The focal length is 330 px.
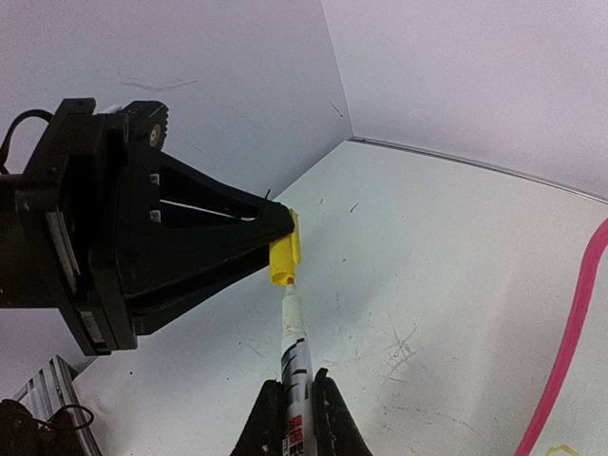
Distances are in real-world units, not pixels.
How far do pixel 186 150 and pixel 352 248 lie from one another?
29.5cm

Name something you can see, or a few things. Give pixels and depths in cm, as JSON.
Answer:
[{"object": "small yellow cap", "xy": [283, 261], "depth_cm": 14.7}, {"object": "thin white marker pen", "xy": [294, 351], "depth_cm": 10.2}]

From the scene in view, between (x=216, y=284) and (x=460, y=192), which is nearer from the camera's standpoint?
(x=216, y=284)

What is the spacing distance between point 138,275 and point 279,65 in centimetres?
55.4

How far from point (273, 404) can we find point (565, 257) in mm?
434

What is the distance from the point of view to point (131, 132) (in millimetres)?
157

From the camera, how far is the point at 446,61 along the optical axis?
0.47 m

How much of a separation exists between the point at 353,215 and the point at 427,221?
116 millimetres

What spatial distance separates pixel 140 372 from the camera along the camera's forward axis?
388 millimetres

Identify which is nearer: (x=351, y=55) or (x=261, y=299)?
(x=261, y=299)

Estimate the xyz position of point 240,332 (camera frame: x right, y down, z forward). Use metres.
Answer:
(-0.072, 0.132, 0.402)

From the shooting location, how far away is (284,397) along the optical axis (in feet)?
0.28

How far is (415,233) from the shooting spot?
1.450 feet

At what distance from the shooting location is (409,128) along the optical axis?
61.8 cm

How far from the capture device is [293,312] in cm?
12.3

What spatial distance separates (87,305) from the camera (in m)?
0.10

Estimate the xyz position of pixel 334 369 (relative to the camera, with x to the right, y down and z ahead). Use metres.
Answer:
(0.041, 0.150, 0.329)

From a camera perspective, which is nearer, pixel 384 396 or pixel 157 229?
pixel 157 229
